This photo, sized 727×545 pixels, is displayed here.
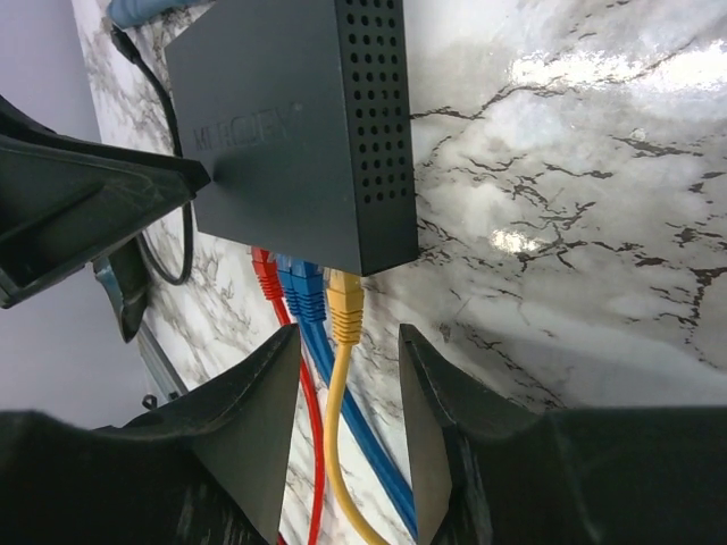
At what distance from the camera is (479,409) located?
0.08m

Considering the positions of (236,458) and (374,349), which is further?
(374,349)

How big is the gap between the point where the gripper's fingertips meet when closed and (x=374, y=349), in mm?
43

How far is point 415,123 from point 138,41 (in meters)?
0.32

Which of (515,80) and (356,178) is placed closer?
(515,80)

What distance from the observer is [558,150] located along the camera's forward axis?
10.6 cm

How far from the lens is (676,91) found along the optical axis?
85 millimetres

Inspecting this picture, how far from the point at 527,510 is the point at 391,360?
0.471 ft

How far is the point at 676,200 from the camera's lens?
0.293 ft

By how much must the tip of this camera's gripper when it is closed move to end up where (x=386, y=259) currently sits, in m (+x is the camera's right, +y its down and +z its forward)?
(0.013, -0.025, -0.006)

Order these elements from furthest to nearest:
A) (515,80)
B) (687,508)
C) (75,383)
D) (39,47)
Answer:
(75,383) > (39,47) > (515,80) > (687,508)

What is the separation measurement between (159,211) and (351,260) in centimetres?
10.4

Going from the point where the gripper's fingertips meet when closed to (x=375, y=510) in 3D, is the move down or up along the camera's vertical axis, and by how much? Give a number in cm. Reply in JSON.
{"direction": "down", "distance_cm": 10.0}

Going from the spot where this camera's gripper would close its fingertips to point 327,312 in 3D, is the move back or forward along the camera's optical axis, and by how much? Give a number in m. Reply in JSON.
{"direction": "forward", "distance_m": 0.063}

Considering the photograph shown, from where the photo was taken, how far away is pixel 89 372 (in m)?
0.72

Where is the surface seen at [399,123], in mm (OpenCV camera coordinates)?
(10, -47, 138)

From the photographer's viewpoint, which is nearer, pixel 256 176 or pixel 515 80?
pixel 515 80

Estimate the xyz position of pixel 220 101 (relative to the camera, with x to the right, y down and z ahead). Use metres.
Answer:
(-0.063, -0.075, 0.191)

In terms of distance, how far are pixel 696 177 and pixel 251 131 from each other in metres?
0.15

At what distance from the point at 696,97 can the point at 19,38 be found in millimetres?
692

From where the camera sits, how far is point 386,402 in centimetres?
19.2

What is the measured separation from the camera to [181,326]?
47.3 cm

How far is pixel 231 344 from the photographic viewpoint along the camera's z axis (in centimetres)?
34.8

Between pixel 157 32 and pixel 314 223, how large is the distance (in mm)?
252

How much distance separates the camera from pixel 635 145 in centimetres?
9.3

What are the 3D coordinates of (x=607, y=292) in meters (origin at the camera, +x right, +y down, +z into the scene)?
(0.057, 0.004, 0.105)

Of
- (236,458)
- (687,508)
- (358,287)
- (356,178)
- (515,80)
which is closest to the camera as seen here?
(687,508)
